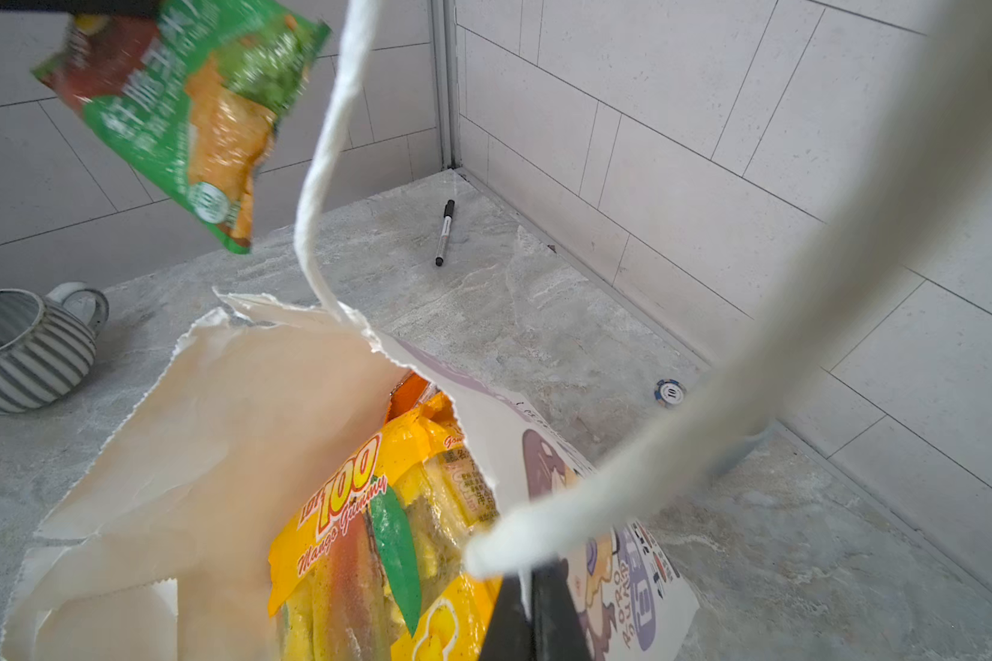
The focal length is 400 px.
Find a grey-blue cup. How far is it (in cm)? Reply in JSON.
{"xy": [58, 352], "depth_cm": 38.1}
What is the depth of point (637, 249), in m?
0.55
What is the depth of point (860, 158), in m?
0.34
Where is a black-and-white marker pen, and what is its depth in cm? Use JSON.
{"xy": [446, 224], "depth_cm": 62.1}
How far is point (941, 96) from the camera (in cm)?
28.7
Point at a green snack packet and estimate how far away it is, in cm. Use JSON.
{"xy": [182, 87], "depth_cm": 22.7}
